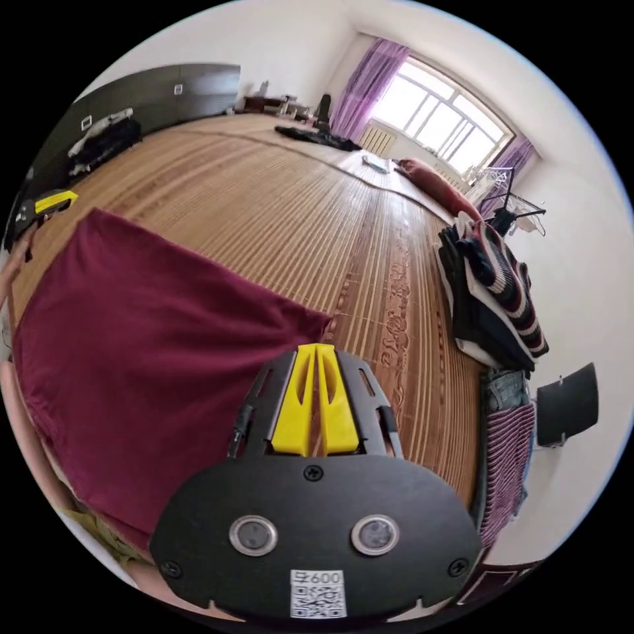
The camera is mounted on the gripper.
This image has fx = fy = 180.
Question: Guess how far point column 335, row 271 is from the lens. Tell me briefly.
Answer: 0.331 m.

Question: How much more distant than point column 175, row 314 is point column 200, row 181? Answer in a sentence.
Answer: It's 0.129 m deeper.

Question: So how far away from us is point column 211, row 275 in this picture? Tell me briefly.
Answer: Around 0.253 m.

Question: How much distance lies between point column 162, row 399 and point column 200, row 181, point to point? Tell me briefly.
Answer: About 0.508 m apart.

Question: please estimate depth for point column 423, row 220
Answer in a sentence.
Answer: It's 0.557 m away.

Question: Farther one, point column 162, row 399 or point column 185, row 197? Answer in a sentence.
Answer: It would be point column 185, row 197.

